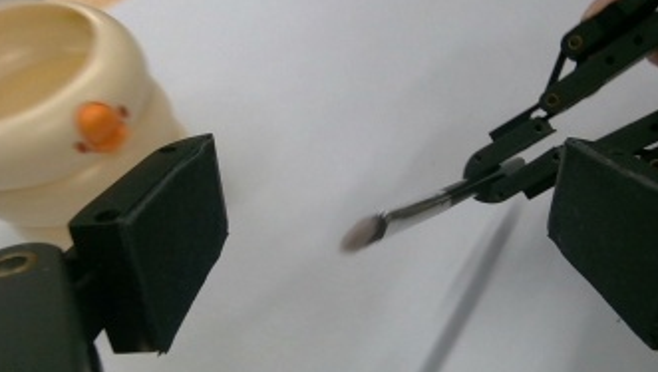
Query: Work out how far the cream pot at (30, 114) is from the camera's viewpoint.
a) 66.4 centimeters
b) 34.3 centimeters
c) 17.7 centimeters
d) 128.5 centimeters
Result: c
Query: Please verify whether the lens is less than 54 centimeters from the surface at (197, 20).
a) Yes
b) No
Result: a
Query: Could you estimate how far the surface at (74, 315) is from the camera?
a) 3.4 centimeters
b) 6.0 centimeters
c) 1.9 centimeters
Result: b
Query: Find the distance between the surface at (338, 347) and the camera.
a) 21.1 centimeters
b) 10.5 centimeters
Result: a
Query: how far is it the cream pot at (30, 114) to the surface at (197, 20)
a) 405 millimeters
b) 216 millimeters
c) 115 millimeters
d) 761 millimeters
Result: b
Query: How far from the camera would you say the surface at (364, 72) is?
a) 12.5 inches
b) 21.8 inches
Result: a
